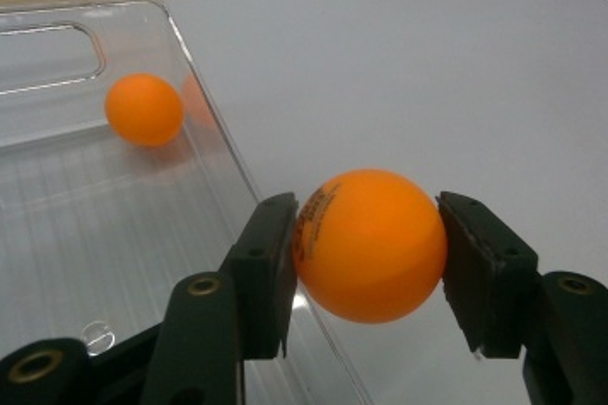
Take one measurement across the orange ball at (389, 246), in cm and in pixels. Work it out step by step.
Physical size ≈ 3.3 cm
Opposite edges: (296, 246), (446, 246)
Size in the image = 446 - 296 = 150 px
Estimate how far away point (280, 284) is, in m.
0.079
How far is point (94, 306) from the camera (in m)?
0.176
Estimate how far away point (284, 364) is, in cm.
18.2
